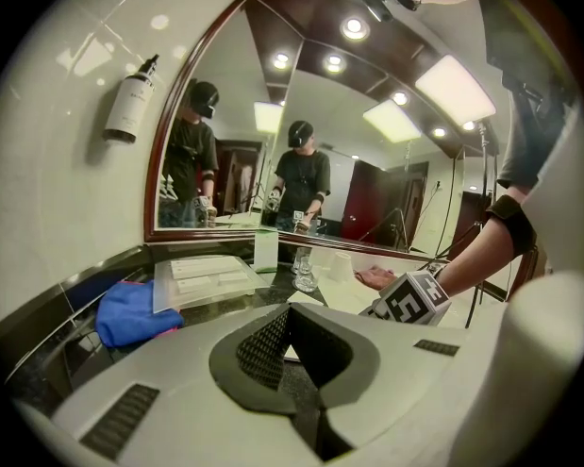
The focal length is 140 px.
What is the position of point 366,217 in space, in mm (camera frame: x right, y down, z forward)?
(1175, -250, 2093)

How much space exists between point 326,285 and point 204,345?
50.6cm

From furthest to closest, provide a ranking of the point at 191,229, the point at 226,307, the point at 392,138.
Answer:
the point at 392,138 > the point at 191,229 > the point at 226,307

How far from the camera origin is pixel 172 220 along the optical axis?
12.62 inches

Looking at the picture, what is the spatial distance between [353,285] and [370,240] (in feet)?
6.480

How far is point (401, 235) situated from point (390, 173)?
166.1 cm

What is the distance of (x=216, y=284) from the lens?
0.294 m

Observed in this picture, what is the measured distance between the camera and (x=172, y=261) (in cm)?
31.0

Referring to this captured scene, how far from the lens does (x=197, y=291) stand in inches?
10.08

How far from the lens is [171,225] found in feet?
1.053

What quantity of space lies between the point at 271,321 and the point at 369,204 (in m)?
2.380

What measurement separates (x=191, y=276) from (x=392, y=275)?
736 mm

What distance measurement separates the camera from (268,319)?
0.078 meters

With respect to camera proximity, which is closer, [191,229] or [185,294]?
[185,294]

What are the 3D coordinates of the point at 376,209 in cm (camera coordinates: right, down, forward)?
(136.9, -37.6, 209.0)

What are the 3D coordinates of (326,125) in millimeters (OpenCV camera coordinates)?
(477, -1451, 1601)

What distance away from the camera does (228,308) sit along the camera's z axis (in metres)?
0.286

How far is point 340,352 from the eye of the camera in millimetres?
54

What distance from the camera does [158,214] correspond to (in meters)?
0.287

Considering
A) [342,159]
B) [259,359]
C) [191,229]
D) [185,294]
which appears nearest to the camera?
[259,359]

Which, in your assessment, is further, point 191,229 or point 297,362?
point 191,229

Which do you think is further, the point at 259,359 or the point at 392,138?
the point at 392,138

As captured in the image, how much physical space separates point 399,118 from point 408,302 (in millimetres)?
1239
